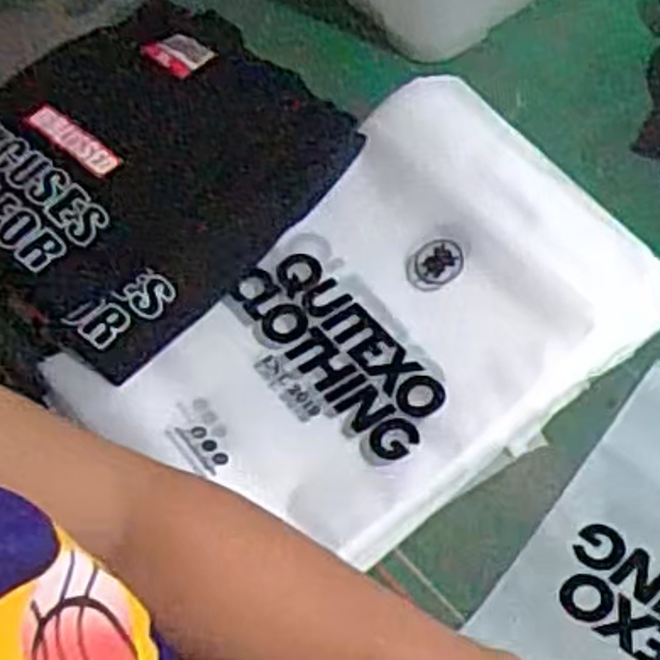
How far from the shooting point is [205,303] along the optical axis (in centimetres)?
73.6

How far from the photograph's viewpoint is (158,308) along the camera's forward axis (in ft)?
2.359

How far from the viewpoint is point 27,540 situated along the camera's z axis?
33.4cm

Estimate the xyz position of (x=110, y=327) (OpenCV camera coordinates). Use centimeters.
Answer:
(-15.8, -0.2, 71.0)

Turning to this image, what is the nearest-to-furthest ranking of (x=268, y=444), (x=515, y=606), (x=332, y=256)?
(x=515, y=606) → (x=268, y=444) → (x=332, y=256)

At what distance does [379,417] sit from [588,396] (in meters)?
0.150

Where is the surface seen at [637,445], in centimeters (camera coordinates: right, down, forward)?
(21.4, 8.1, 66.9)

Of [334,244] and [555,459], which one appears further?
[334,244]

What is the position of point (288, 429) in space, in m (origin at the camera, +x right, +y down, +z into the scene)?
(-0.029, 0.070, 0.683)

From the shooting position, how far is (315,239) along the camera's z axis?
2.470 ft

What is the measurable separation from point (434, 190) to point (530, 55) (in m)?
0.214

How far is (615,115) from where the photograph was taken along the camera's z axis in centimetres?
80.8

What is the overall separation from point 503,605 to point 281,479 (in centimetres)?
16.8

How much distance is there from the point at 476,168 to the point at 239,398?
0.248 m

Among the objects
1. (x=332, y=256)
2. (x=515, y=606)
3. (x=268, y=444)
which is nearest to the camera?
(x=515, y=606)

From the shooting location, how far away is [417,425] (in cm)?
66.7

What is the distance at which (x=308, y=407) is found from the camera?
0.690m

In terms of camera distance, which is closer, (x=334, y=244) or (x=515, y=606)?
(x=515, y=606)

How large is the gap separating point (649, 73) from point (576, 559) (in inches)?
16.86

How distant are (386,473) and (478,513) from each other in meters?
0.069

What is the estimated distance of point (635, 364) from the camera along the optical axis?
2.267ft

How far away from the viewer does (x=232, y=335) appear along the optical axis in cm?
72.5

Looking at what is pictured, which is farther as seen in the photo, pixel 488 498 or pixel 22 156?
pixel 22 156
